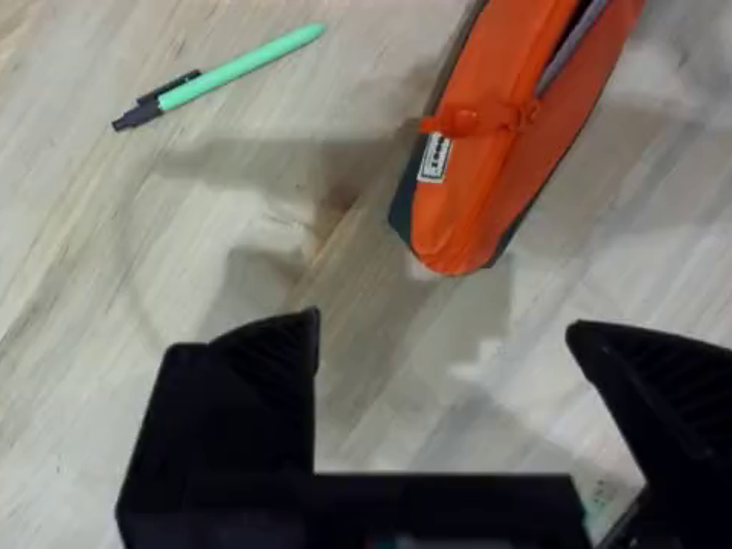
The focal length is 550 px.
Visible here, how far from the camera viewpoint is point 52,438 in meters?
0.363

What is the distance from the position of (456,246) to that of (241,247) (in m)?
0.142

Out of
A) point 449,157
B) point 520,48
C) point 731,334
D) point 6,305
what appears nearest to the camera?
point 520,48

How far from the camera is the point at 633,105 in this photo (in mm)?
382

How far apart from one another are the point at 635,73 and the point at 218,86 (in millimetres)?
270

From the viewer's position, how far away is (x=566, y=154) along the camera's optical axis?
0.381 metres

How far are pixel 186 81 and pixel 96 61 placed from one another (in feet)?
0.192

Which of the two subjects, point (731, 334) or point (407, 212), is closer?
point (407, 212)

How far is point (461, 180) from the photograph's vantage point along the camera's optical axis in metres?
0.293

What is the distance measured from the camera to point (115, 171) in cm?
34.7

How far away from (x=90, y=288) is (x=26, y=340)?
56 millimetres

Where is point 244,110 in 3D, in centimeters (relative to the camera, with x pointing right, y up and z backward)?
(-7.8, 10.5, -35.2)

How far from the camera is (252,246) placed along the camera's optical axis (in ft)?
1.189

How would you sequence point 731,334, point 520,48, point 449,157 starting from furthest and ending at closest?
point 731,334, point 449,157, point 520,48

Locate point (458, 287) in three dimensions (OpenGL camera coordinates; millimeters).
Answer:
(62, -9, -382)

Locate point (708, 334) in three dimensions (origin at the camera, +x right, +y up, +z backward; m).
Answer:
(0.237, -0.042, -0.407)

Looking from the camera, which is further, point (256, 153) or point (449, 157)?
point (256, 153)

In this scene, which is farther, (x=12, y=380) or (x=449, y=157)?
(x=12, y=380)

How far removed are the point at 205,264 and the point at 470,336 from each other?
0.610ft

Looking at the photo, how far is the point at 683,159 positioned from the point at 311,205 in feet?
0.821

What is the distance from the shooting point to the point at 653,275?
397 millimetres

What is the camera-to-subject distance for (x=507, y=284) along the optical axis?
15.19 inches

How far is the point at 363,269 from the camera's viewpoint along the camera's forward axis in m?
0.373
